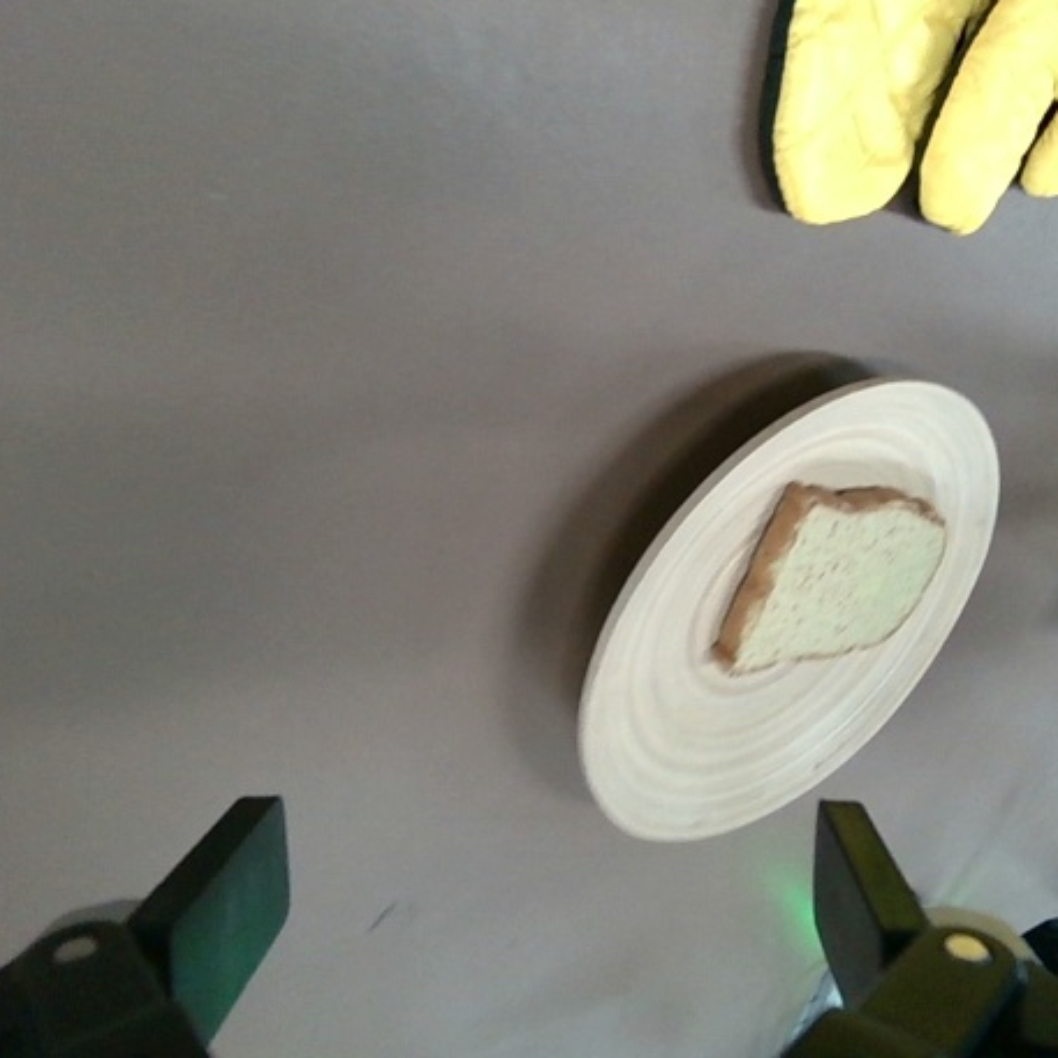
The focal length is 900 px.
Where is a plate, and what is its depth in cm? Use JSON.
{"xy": [695, 751], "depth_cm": 52.6}
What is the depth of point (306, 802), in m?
0.409
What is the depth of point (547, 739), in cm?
48.6
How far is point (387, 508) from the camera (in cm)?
35.8
